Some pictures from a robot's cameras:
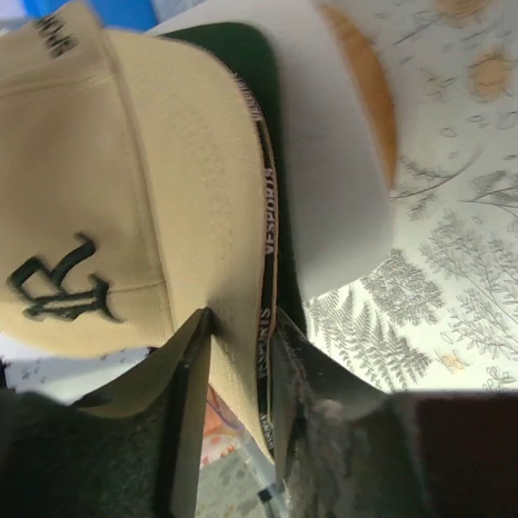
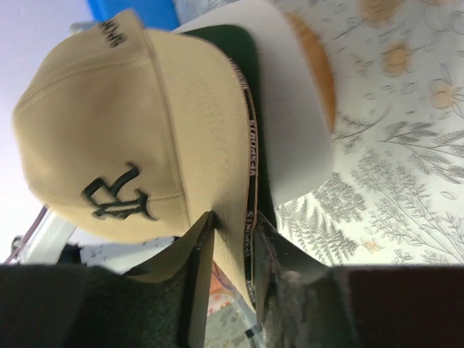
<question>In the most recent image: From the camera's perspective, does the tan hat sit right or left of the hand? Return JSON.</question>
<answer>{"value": "left"}</answer>
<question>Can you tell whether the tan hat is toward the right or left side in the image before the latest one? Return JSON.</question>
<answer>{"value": "left"}</answer>
